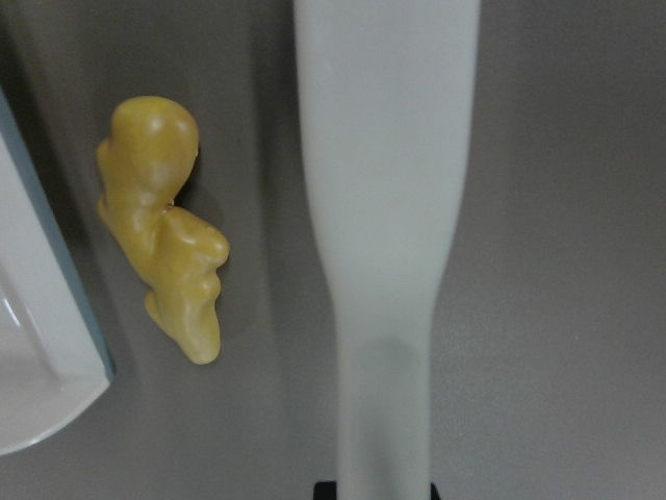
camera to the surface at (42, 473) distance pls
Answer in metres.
0.303 m
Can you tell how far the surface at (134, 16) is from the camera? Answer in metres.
0.210 m
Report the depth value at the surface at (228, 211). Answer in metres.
0.242 m
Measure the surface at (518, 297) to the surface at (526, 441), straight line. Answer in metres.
0.097 m
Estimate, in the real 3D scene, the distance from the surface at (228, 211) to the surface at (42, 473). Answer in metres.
0.217 m
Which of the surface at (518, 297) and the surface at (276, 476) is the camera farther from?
the surface at (276, 476)
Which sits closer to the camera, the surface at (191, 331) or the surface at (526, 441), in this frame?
the surface at (191, 331)
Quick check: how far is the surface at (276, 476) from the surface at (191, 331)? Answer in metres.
0.121 m
